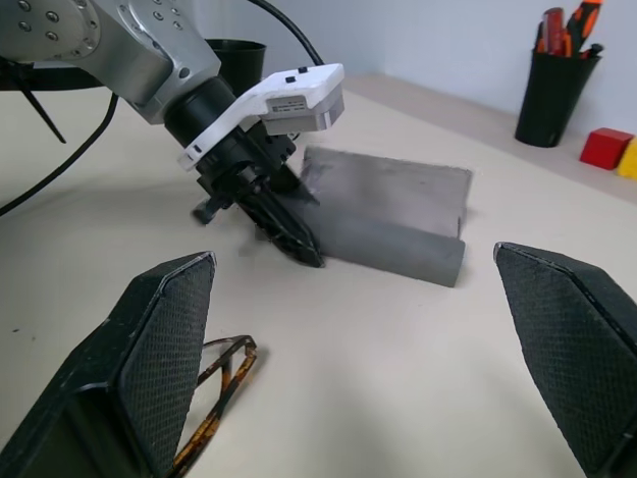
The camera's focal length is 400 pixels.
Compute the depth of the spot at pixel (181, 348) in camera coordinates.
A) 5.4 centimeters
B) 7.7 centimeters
B
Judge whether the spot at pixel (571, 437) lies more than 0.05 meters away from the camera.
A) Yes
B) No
A
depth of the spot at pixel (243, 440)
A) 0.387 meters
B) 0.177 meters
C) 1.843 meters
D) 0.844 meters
B
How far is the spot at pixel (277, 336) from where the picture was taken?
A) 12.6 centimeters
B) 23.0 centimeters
B
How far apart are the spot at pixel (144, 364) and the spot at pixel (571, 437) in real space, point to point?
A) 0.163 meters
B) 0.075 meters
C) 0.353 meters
B
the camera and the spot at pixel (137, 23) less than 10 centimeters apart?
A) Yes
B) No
B
